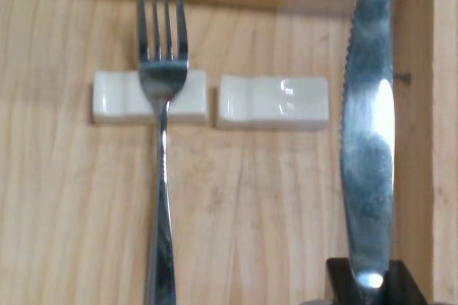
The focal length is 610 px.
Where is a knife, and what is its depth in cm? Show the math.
Location: (367, 143)
Edges: (342, 125), (394, 126)
Apparent size = √((394 - 342)² + (126 - 125)²) = 52 px
Actual size ≈ 1.4 cm
Distance = focal length · actual size / apparent size = 610 · 1.4 / 52 = 16.4 cm
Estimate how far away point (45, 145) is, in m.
0.411
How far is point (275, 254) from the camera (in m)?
0.402
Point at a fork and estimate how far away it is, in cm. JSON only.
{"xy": [162, 184], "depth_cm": 39.9}
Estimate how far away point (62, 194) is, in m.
0.402
